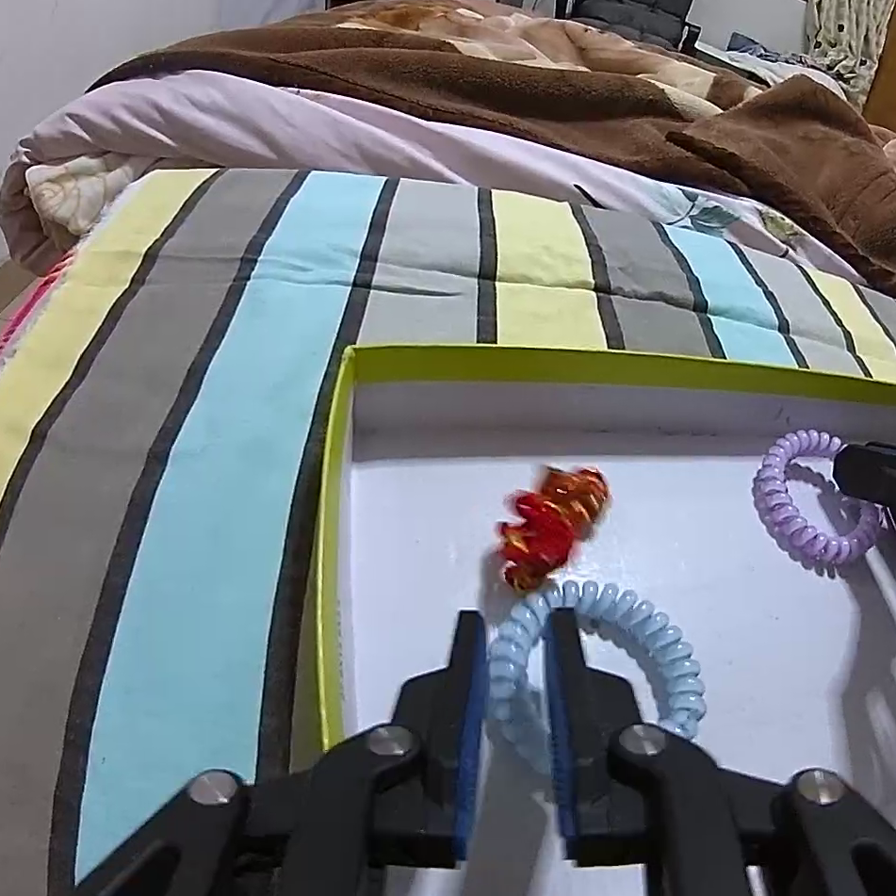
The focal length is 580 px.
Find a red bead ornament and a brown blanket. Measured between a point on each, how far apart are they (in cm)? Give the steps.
Red bead ornament: at (555, 515), depth ≈ 15.0 cm
Brown blanket: at (570, 87), depth ≈ 55.2 cm
Offset in the image plane ≈ 46.1 cm
Depth offset = 55.2 - 15.0 = 40.2 cm
Total distance = √(offset in the image plane² + depth offset²) = √(46.1² + 40.2²) = 61.2 cm
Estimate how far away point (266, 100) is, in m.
0.391
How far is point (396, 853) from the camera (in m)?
0.060
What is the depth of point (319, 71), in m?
0.447
